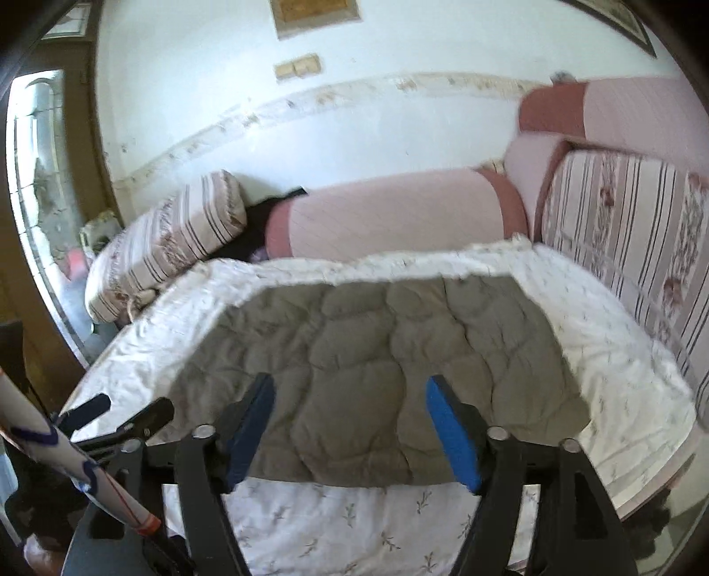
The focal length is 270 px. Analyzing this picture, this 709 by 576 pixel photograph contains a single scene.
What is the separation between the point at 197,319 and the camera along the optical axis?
65.3cm

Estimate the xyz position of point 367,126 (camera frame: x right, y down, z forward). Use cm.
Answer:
(6.3, -65.1, 83.6)

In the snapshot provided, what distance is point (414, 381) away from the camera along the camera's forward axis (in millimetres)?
264

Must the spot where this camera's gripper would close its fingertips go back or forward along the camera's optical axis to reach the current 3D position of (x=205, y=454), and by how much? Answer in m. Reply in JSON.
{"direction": "back", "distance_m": 0.064}

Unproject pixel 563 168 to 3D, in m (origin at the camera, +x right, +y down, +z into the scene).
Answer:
(0.604, -0.386, 0.517)

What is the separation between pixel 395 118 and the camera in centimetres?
80.8

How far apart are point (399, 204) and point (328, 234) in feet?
0.727

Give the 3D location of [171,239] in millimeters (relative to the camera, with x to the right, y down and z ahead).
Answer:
(-590, -216, 739)

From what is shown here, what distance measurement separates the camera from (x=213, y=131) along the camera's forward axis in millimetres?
855

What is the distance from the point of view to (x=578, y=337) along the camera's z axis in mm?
352

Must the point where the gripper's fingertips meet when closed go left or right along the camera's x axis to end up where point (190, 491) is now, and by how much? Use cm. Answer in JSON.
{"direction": "left", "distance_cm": 4.2}

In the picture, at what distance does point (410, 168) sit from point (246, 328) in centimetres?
83.7

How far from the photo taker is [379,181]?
836mm

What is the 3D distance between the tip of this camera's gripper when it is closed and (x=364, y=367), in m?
0.159

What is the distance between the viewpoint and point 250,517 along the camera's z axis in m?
0.224

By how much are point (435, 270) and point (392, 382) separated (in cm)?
45.7

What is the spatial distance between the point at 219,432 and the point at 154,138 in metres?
1.434

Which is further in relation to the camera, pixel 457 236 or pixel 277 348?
pixel 457 236

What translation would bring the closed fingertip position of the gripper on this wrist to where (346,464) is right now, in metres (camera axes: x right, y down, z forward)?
(-0.004, 0.110, 0.091)

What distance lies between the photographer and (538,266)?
0.568m

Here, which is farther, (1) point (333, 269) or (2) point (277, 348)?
(1) point (333, 269)

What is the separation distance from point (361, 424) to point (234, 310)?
34.1 cm

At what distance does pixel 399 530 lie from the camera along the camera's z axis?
199 mm

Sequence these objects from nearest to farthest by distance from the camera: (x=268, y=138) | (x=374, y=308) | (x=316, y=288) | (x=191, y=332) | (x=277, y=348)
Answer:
(x=277, y=348) → (x=374, y=308) → (x=316, y=288) → (x=191, y=332) → (x=268, y=138)

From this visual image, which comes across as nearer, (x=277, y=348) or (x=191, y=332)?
(x=277, y=348)

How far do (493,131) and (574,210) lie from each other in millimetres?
504

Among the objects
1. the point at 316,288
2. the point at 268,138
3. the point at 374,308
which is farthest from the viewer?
the point at 268,138
